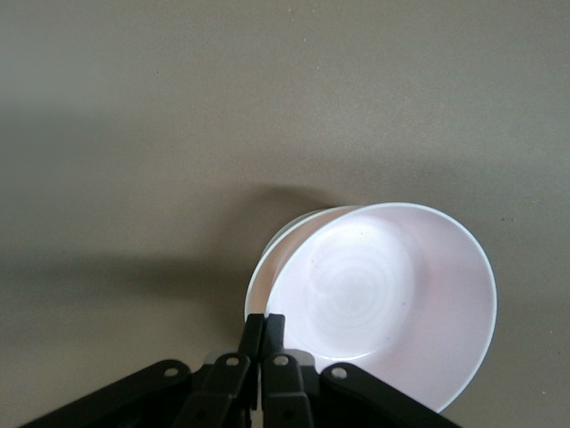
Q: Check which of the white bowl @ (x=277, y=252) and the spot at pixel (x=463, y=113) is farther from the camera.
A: the spot at pixel (x=463, y=113)
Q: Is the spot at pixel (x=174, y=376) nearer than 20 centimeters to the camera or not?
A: yes
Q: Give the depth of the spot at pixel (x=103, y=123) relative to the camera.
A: ~19.4 centimeters
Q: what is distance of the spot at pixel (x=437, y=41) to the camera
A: ~21.8 centimeters
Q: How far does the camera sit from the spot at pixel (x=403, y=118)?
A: ~22.4 centimeters
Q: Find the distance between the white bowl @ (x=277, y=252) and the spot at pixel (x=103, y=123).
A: ~11.9 centimeters
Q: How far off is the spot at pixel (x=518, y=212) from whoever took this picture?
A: ~25.5 centimeters
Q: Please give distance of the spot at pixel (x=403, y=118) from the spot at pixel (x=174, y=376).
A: ~19.5 centimeters
